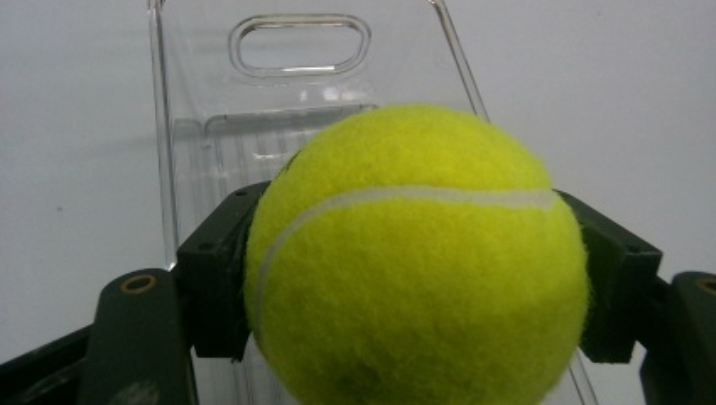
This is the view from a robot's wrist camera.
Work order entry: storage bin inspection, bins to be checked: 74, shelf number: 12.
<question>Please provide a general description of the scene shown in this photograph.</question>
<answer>A black gripper holds a fuzzy yellow tennis ball between its two jaws. Behind the ball is a clear plastic container with a rounded slot at one end, resting on a plain, pale surface.</answer>
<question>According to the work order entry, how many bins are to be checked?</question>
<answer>74 bins</answer>
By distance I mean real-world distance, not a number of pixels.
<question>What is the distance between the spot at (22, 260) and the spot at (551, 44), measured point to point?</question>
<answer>About 325 mm, straight-line.</answer>
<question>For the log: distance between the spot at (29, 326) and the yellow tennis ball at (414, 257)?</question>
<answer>It's about 178 mm.</answer>
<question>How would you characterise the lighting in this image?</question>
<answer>The lighting is somewhat dim and soft, with a few reflections visible on the clear plastic.</answer>
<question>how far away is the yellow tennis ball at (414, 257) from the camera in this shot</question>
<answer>47 mm from the camera.</answer>
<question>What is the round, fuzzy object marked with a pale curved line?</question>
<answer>It is a tennis ball.</answer>
